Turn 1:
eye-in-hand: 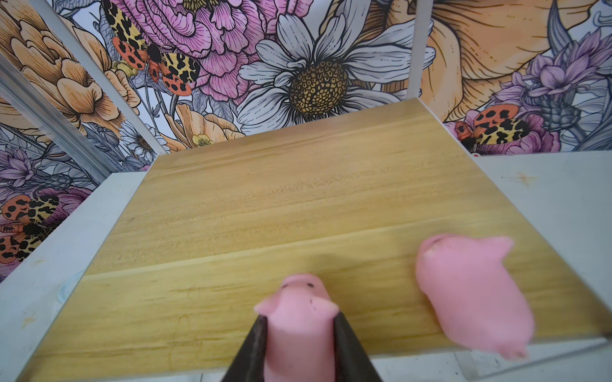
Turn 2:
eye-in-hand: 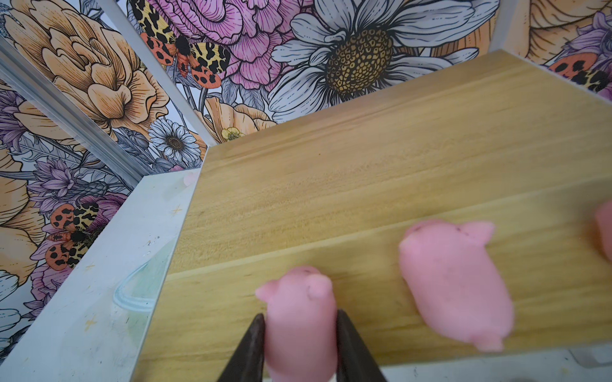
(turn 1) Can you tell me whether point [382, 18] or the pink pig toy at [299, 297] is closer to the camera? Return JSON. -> {"estimate": "pink pig toy at [299, 297]"}
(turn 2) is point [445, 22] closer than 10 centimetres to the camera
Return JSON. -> {"estimate": false}
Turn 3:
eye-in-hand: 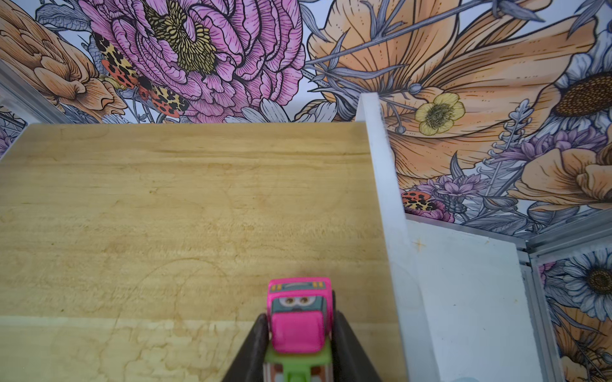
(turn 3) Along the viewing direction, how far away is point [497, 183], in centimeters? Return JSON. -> {"estimate_cm": 37.6}
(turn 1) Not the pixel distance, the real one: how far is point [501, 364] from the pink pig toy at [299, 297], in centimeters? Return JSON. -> {"estimate_cm": 24.8}
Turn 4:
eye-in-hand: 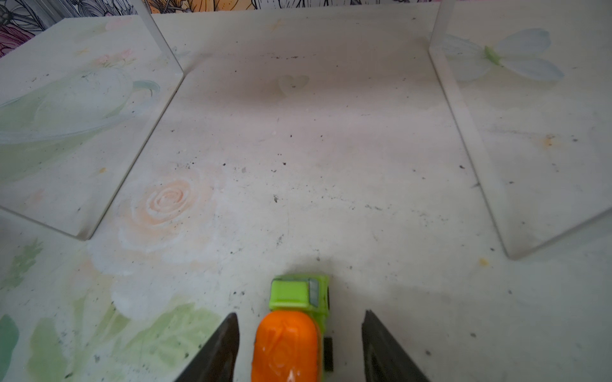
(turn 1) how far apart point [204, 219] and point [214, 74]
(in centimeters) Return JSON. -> {"estimate_cm": 31.4}
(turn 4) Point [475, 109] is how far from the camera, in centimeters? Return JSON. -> {"estimate_cm": 17.0}
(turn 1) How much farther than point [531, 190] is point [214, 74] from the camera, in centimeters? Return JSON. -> {"estimate_cm": 6.9}
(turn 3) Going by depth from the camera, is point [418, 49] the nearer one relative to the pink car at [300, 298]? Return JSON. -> {"estimate": false}
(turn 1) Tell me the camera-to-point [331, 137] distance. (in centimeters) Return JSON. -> {"estimate_cm": 20.2}
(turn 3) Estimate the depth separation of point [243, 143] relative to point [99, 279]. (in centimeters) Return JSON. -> {"estimate_cm": 4.4}
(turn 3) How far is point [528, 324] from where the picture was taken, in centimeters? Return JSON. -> {"estimate_cm": 39.9}
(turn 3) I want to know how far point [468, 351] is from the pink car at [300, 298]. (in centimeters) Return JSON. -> {"estimate_cm": 47.4}
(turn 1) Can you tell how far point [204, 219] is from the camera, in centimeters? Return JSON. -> {"estimate_cm": 16.9}
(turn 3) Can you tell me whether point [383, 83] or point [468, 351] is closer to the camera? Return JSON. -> {"estimate": "point [383, 83]"}
